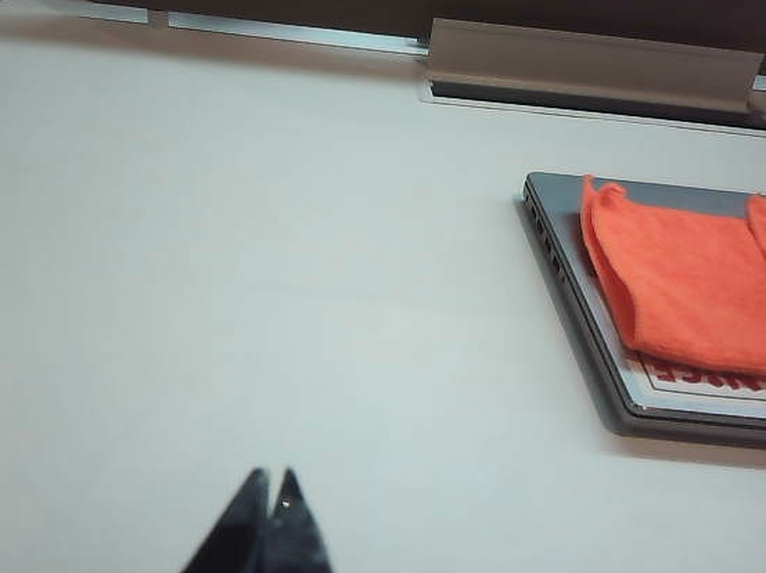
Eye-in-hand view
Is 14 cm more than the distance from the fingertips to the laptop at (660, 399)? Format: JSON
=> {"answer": false}
